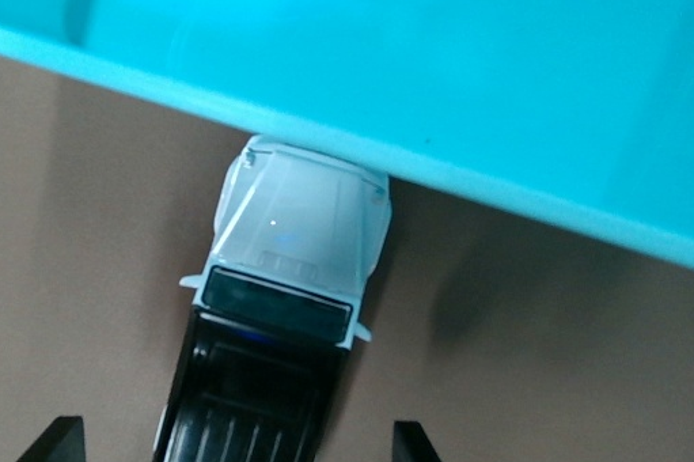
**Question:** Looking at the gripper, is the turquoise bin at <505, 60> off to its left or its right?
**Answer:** Right.

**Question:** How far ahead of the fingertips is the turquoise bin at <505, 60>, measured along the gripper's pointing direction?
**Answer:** The turquoise bin at <505, 60>: 1.9 cm.

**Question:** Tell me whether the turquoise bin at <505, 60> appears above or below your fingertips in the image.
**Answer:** In the image, the turquoise bin at <505, 60> is above the fingertips.

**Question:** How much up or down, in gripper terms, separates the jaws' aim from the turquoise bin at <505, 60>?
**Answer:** I'd say 11.7 cm up.

